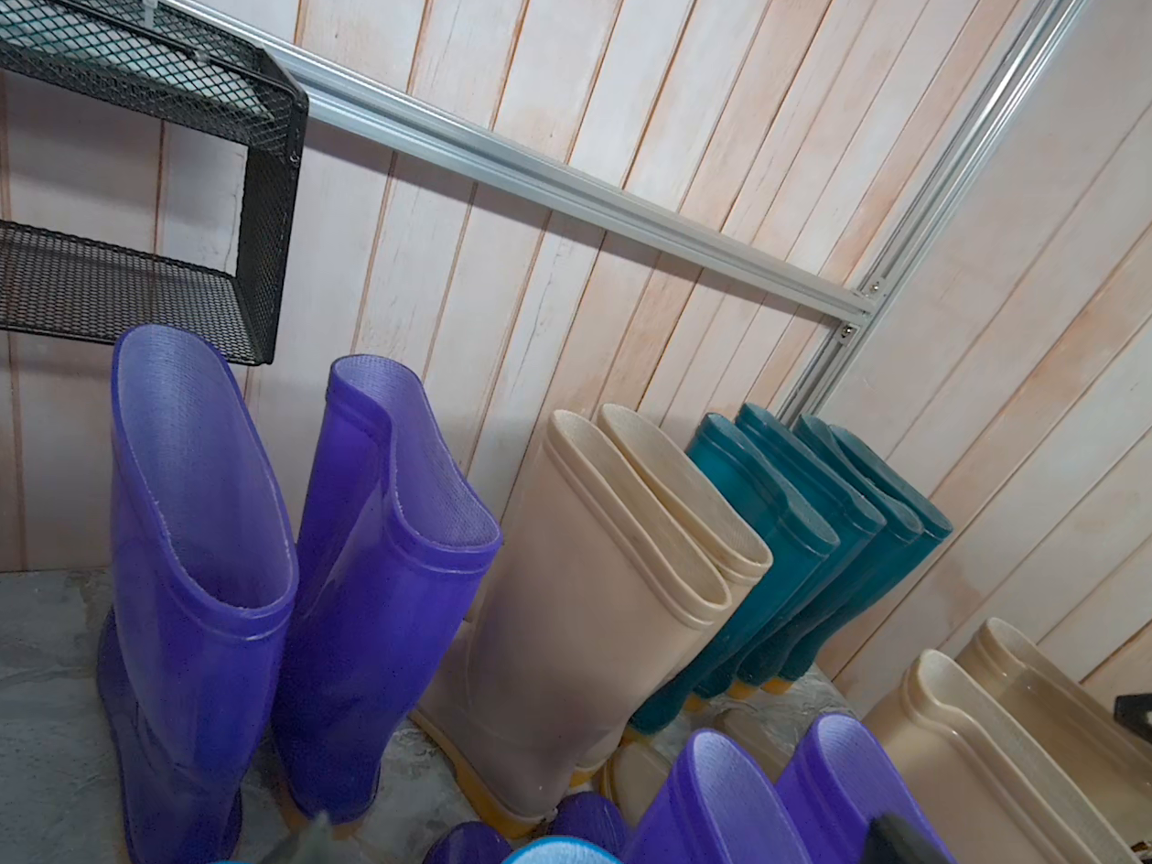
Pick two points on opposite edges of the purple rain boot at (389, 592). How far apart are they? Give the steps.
Physical span ≈ 26.3 cm
Edge pixels: (344, 824), (427, 398)
Span in pixels = sqrt((427 - 344)^2 + (824 - 398)^2) = 434 px
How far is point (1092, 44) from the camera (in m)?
0.65
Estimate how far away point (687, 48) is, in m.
0.52
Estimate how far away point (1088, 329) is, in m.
0.66
